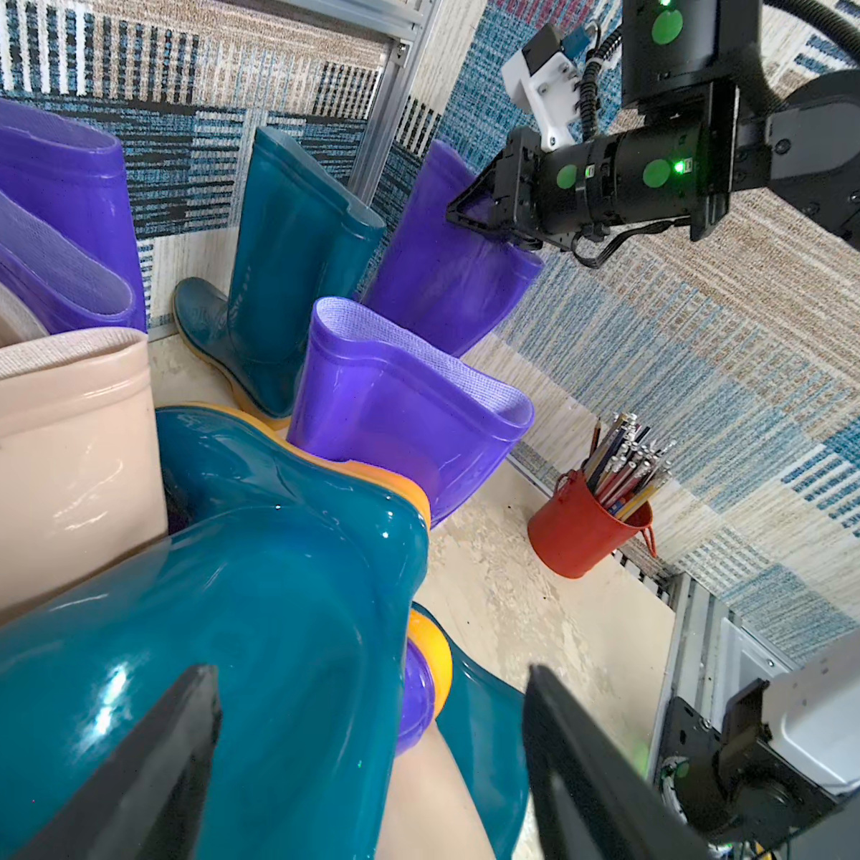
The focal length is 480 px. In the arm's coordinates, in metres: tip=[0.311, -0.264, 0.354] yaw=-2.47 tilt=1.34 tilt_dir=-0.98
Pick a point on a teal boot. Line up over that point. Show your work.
Teal boot: at (307, 231)
Going straight down, the gripper lands at: (285, 798)
Error right in the image ≈ -0.034 m (as if seen from straight overhead; perspective puts the point's pixel right of the landing spot)
Error up in the image ≈ 0.430 m
Image right, in the arm's axes = (cos(yaw), sin(yaw)) = (cos(-2.47), sin(-2.47)) = (-0.783, -0.622)
Image up, in the arm's axes = (-sin(yaw), cos(yaw)) = (0.622, -0.783)
Move = error right · image right + error up · image up = -0.034 · (-0.783, -0.622) + 0.430 · (0.622, -0.783) = (0.294, -0.316) m
New position = tip + move = (0.311, -0.264) + (0.294, -0.316) = (0.605, -0.580) m
Length of the move = √(0.294² + (-0.316)²) = 0.432 m
Already lined up (within 0.02 m)? 0.432 ≥ 0.02, so no
